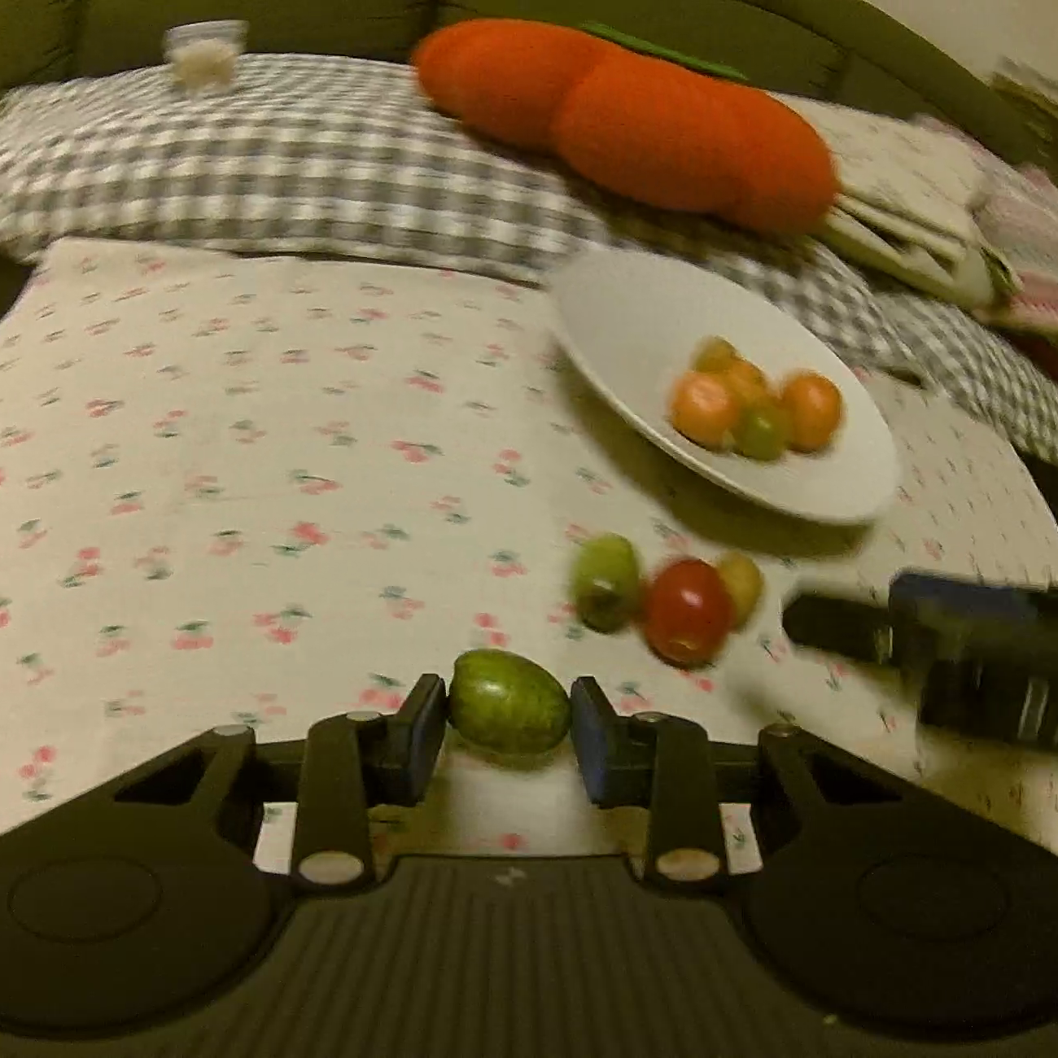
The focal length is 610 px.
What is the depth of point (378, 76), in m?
0.541
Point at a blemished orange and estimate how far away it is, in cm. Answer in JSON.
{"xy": [704, 409], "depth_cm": 26.4}
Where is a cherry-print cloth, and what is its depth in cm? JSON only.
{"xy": [202, 490], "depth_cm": 22.0}
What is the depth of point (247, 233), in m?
0.318
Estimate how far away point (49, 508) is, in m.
0.195
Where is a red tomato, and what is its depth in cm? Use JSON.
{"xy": [686, 608], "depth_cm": 20.4}
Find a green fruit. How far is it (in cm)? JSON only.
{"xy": [509, 706], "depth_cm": 14.6}
